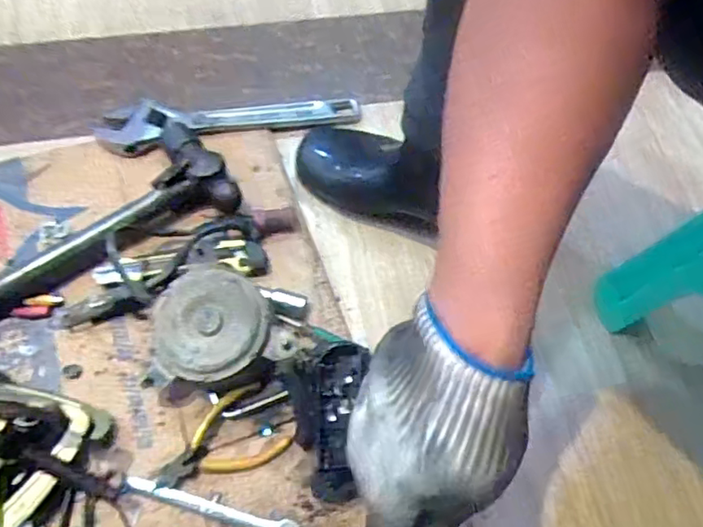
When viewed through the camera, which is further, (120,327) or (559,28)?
(120,327)

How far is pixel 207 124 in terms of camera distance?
68.7cm

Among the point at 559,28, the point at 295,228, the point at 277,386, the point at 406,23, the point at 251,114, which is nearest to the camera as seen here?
the point at 559,28

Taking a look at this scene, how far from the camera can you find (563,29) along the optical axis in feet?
0.87

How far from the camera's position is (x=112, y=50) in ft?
2.38

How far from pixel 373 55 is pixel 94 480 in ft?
1.89

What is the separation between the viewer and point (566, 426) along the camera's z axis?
23.18 inches

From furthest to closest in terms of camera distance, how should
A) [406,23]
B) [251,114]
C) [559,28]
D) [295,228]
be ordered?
[406,23], [251,114], [295,228], [559,28]

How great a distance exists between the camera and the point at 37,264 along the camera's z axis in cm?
55.9

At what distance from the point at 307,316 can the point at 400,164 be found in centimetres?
17.3

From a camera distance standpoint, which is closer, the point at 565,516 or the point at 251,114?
the point at 565,516

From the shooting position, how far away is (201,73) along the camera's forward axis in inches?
29.01

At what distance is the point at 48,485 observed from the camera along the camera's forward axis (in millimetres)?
482

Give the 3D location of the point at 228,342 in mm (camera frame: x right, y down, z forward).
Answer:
(-103, 66, 512)

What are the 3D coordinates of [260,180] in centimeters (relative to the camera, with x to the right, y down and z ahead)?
(-9.9, -9.1, 66.7)

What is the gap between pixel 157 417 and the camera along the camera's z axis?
545 mm

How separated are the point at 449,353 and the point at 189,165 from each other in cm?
41.3

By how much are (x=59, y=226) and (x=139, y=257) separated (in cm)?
9.4

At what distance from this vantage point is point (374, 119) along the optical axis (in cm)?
72.1

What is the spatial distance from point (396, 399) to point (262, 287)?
1.078ft

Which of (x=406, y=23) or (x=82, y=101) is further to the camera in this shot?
(x=406, y=23)

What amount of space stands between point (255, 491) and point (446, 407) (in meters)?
0.31

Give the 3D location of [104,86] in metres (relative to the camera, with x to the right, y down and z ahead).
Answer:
(-0.284, -0.203, 0.706)
